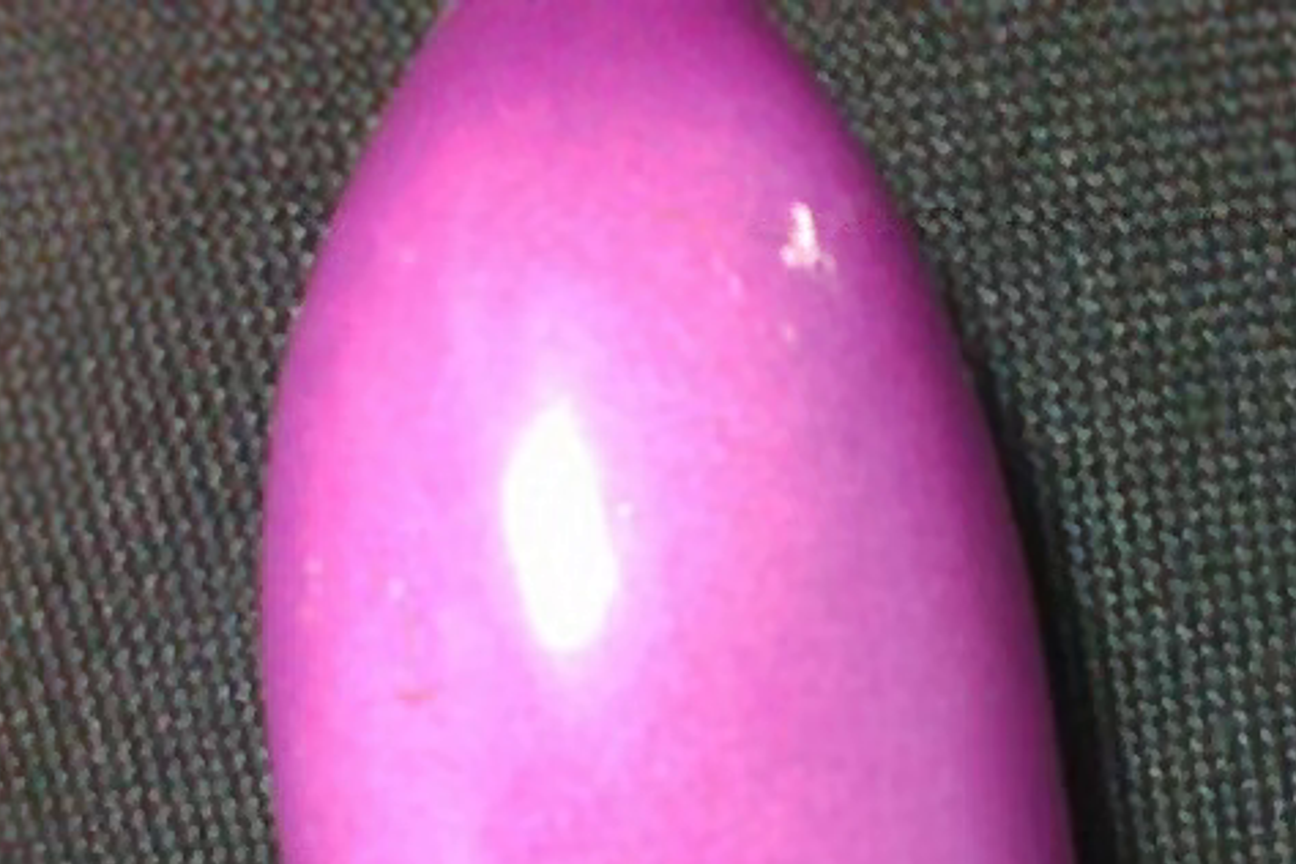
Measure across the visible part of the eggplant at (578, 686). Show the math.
Real size ≈ 4.5 cm
Opposite edges: (268, 731), (1034, 621)
Apparent size = √((1034 − 268)² + (731 − 621)²) = 774 px
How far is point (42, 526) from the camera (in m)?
0.127
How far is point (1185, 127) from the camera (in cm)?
12.1
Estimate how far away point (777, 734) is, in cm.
8.5
